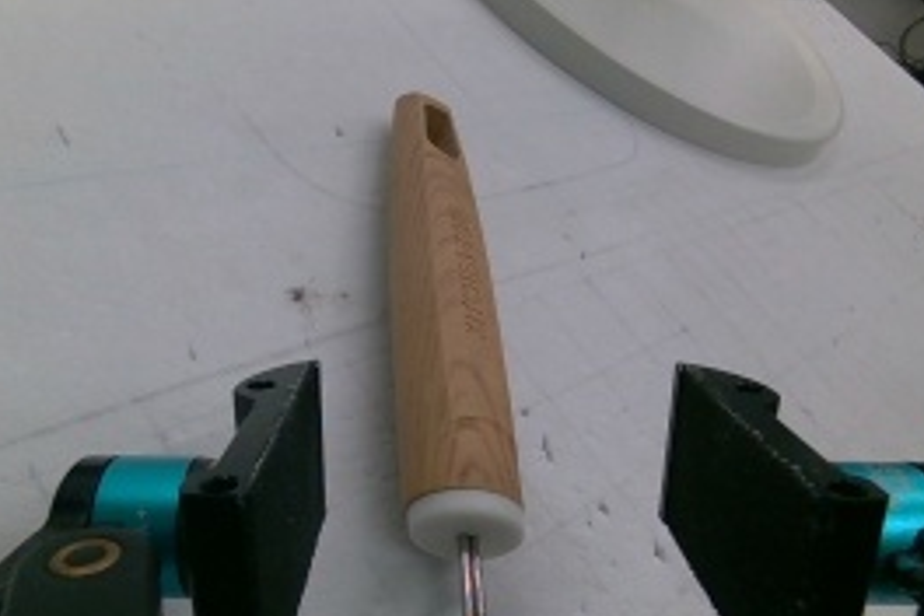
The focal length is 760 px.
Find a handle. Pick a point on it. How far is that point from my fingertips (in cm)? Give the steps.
Where the fingertips would meet: at (488, 438), depth ≈ 11.4 cm
Handle: at (453, 393), depth ≈ 11.9 cm
Forward = object depth - fingertip depth = 11.9 - 11.4 = 0.5 cm
Right of the fingertips ≈ -0.5 cm
Down from the fingertips ≈ -0.7 cm
Straight-line distance = √(forward² + right² + down²) = √(0.5² + (-0.5)² + (-0.7)²) = 1.0 cm
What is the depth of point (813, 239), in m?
0.274
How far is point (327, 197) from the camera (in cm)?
17.4
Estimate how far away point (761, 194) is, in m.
0.277
